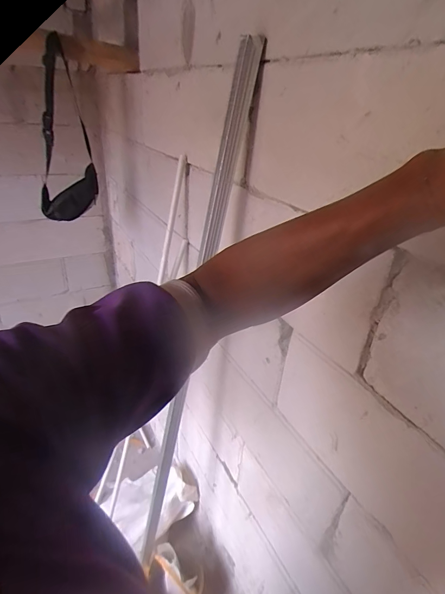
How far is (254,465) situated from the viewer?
809 mm

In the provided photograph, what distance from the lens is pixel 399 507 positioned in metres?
0.477

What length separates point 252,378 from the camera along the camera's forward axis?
2.445 feet

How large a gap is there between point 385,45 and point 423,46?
0.040 m

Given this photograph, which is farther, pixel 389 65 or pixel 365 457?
pixel 365 457

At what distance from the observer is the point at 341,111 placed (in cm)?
43.4

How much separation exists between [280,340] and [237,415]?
0.972 ft

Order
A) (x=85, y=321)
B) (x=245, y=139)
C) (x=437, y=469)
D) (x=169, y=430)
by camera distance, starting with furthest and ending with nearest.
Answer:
(x=169, y=430) → (x=245, y=139) → (x=437, y=469) → (x=85, y=321)

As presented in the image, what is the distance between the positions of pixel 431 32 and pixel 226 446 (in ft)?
3.066

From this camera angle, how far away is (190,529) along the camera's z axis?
1.287 metres

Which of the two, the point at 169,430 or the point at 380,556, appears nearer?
the point at 380,556

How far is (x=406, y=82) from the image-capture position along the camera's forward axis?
1.161ft

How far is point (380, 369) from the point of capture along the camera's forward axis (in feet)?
1.500

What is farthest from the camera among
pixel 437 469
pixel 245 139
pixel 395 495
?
pixel 245 139

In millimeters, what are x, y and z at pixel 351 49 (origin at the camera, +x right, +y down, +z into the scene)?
(149, -286, 395)

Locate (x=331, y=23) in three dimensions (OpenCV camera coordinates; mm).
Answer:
(129, -323, 403)

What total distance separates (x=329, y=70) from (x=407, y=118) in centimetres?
13.4

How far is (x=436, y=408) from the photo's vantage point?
39.7cm

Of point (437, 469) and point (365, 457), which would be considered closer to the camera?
point (437, 469)

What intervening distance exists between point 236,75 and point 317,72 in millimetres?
127

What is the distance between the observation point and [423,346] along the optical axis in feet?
1.301

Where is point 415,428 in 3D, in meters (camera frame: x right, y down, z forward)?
(0.241, 0.164, 0.426)

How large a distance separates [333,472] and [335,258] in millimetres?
453
